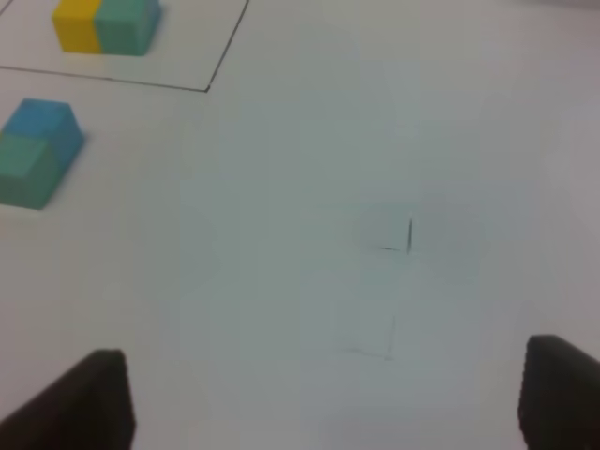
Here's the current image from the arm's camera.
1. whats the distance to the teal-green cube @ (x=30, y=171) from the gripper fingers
The gap between the jaw tips and the teal-green cube @ (x=30, y=171) is about 354 mm.
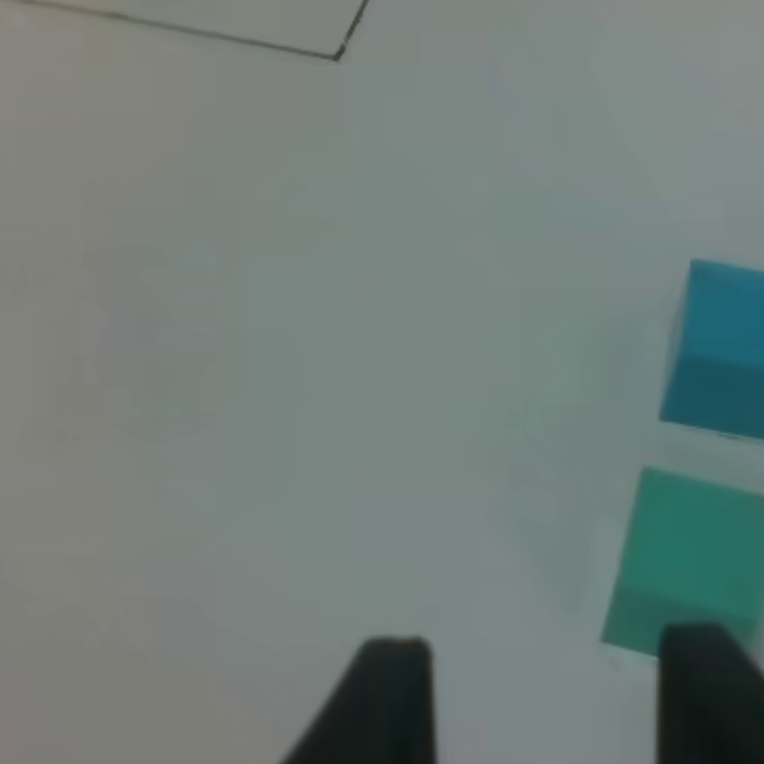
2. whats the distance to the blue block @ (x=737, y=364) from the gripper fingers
The gap between the jaw tips and the blue block @ (x=737, y=364) is about 296 mm.
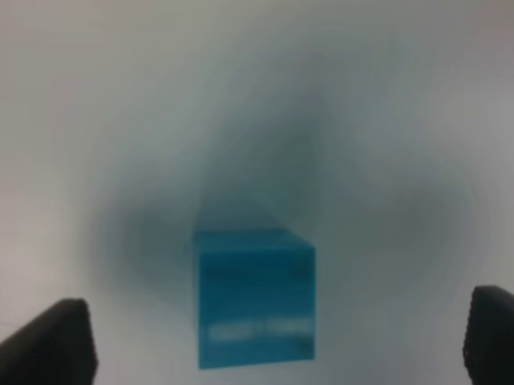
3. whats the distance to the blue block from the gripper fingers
The gap between the jaw tips and the blue block is about 40 mm.
